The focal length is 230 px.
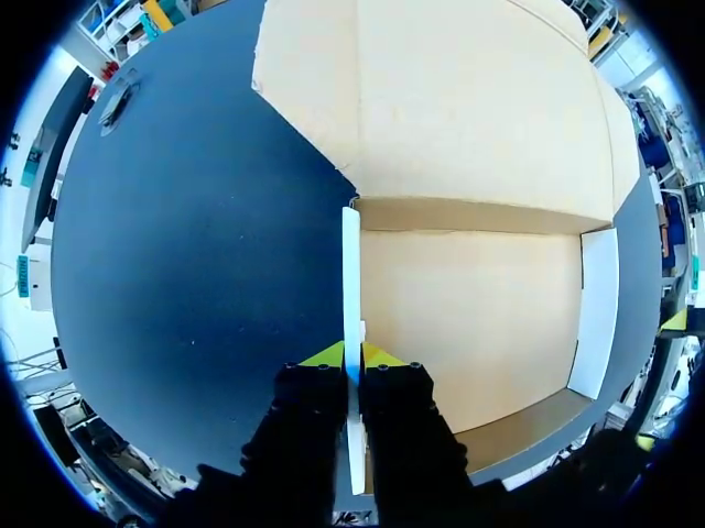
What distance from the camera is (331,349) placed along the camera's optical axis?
0.095 m

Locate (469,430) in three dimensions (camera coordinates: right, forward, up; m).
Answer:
(0.080, 0.113, -0.120)

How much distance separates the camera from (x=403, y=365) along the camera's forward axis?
3.12 inches

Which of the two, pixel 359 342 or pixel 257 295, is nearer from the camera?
pixel 359 342

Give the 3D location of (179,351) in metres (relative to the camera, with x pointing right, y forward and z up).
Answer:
(-0.123, 0.119, -0.066)

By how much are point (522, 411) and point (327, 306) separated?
0.553 feet

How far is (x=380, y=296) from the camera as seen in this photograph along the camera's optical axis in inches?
4.71

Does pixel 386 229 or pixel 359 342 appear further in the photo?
pixel 386 229

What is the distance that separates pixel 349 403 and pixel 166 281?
142 millimetres

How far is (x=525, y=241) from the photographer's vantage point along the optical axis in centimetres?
12.1

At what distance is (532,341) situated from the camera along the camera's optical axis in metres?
0.116

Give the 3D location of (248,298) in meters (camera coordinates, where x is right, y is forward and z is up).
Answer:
(-0.060, 0.122, -0.023)

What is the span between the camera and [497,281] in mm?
119

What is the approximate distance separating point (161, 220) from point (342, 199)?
0.135 meters

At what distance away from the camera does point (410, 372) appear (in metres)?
0.076

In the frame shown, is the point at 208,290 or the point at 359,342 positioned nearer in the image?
the point at 359,342

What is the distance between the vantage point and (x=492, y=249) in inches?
4.76

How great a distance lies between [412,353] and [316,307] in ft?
0.191

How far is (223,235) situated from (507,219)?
0.175 meters

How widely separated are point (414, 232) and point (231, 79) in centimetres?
19.7

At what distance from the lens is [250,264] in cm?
12.3
